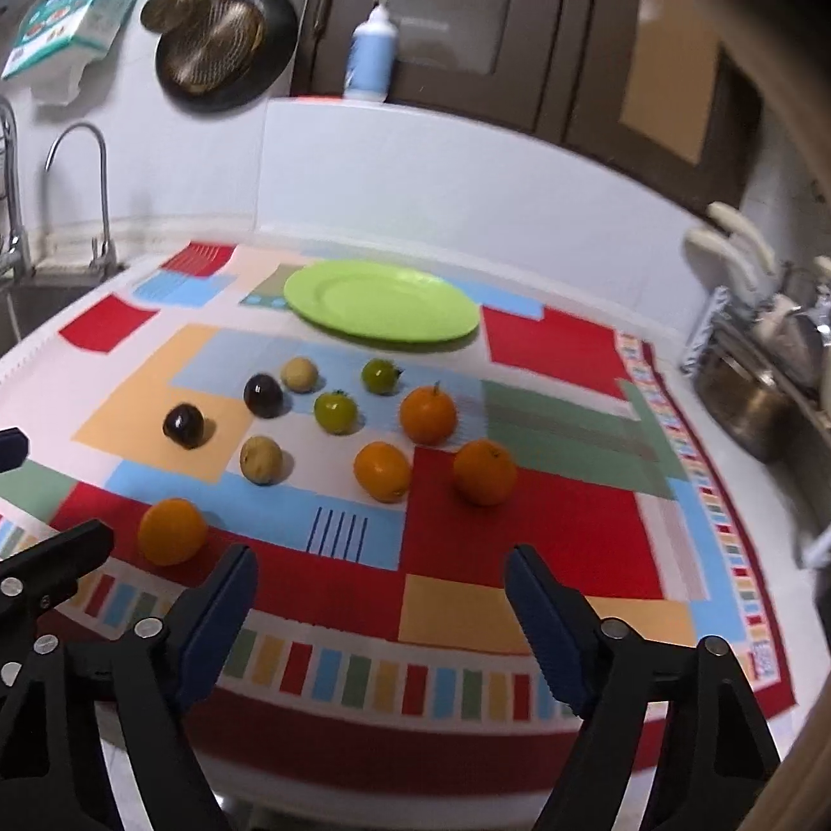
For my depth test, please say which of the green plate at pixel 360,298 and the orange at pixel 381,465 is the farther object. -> the green plate
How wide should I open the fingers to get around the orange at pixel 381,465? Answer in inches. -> 1.4 in
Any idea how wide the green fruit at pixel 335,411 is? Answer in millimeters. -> 29 mm
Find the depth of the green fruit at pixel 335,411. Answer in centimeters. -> 25.3 cm
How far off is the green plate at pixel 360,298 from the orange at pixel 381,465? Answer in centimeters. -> 27.7 cm
